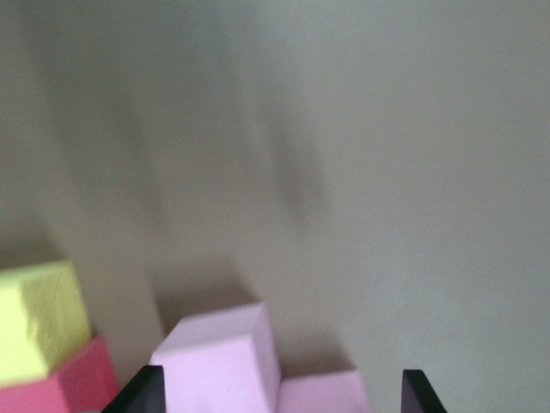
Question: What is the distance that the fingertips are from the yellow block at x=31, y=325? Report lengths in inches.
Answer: Approx. 7 in.

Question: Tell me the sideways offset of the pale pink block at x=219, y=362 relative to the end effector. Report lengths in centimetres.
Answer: Left: 4 cm.

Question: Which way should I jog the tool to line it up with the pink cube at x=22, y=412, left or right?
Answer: Left.

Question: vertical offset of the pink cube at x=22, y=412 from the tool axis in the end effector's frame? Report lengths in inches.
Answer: Down: 2 in.

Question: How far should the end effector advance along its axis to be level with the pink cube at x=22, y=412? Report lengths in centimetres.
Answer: Approx. 7 cm.

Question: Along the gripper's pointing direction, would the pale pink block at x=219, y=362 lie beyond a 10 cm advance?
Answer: No.

